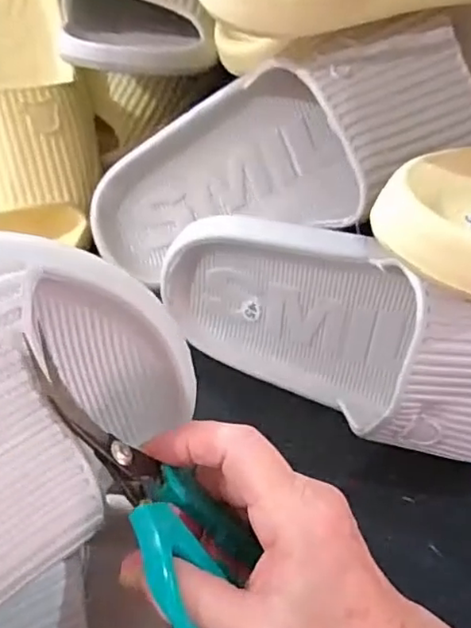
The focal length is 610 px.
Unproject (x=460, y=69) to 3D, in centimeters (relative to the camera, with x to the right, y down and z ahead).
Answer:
(12.1, -12.7, 35.2)

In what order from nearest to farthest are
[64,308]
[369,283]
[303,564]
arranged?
[303,564], [64,308], [369,283]

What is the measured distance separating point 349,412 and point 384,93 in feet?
0.567

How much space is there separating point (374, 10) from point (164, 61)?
17.3 cm

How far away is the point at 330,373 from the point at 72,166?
242mm

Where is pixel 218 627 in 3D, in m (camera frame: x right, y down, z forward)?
(-0.006, 0.109, 0.197)

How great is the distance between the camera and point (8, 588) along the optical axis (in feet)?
0.643

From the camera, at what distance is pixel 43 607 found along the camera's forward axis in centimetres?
22.9

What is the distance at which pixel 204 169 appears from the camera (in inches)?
16.28

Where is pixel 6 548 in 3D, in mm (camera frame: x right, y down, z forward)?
(-75, 77, 195)

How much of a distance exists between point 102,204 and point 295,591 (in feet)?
0.950

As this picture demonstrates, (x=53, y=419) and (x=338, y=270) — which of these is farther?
(x=338, y=270)

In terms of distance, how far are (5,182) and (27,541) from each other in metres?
0.312

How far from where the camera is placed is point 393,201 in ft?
0.859

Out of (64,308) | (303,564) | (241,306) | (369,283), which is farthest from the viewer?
(241,306)

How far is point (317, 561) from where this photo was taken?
202mm

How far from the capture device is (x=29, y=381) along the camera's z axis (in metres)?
0.206

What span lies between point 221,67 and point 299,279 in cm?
18.5

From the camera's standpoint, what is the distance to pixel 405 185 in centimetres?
26.0

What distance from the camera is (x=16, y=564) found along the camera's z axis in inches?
7.75

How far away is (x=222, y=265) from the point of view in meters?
0.375

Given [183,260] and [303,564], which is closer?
[303,564]

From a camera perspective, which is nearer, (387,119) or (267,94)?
(387,119)
